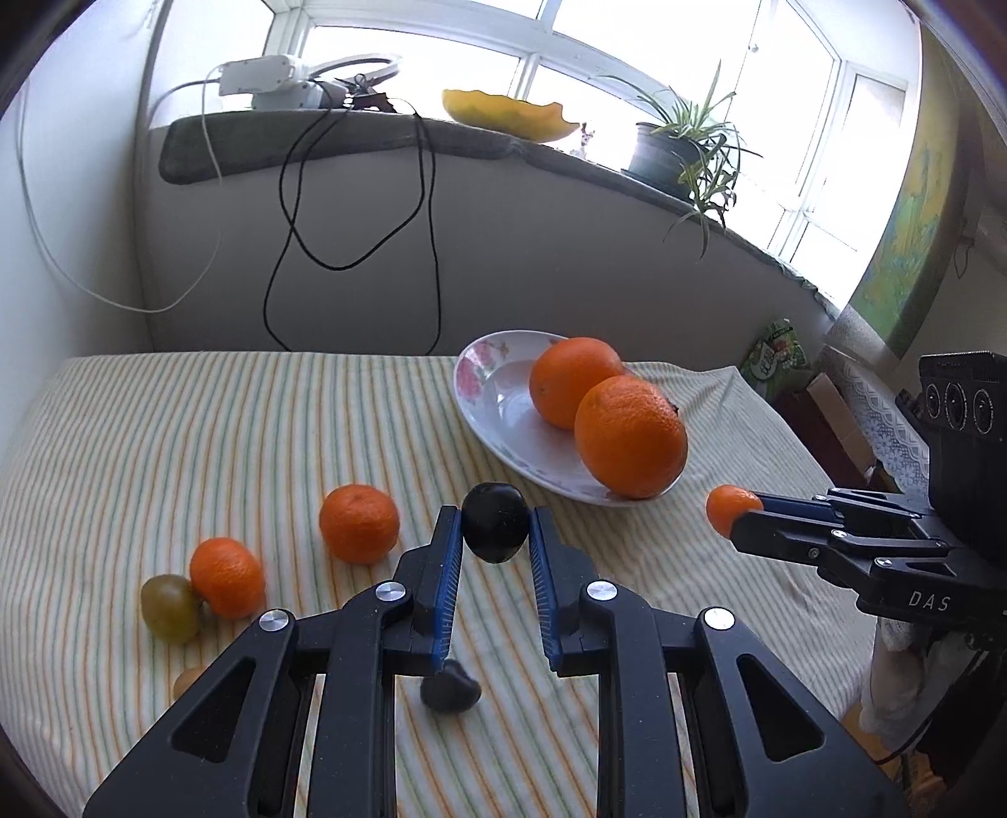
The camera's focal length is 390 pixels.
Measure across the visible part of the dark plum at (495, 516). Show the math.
Real size ≈ 2.6 cm
Edge pixels: (495, 482), (495, 563)
Size in pixels = 563 - 482 = 81 px
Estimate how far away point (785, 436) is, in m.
0.385
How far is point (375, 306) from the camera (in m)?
0.474
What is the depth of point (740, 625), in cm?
6.1
